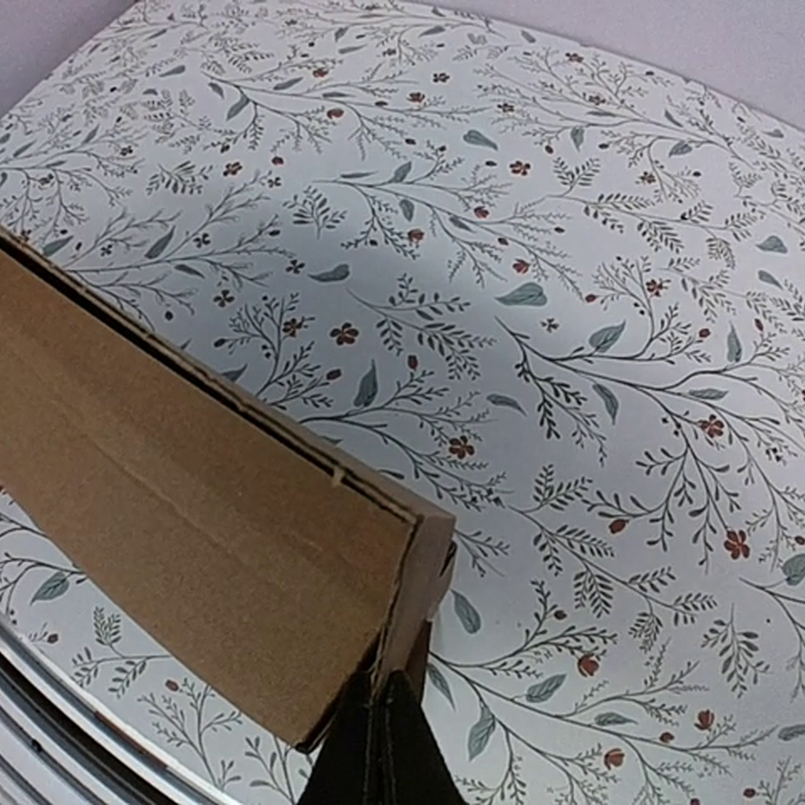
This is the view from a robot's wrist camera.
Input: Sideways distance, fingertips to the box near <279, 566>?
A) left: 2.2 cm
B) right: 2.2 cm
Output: A
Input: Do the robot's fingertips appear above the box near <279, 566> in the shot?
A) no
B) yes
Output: A
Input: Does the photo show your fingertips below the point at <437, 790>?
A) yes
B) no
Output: B
